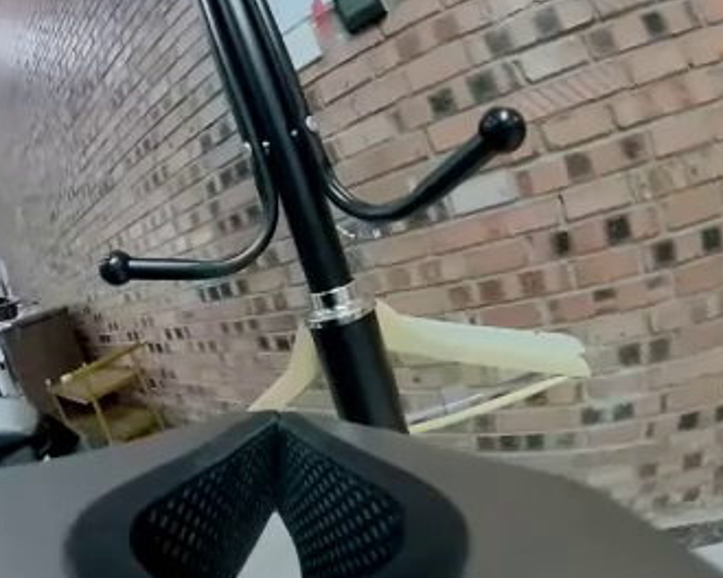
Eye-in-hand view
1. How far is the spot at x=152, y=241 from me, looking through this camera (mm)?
~1042 millimeters
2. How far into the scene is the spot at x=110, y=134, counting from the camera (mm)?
~961 millimeters
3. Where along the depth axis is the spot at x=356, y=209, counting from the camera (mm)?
~208 millimeters
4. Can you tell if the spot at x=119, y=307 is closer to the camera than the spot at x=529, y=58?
No
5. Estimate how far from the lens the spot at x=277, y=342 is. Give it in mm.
~938 millimeters
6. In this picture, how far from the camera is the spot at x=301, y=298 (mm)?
~852 millimeters
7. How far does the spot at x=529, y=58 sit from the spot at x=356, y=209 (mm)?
~545 millimeters
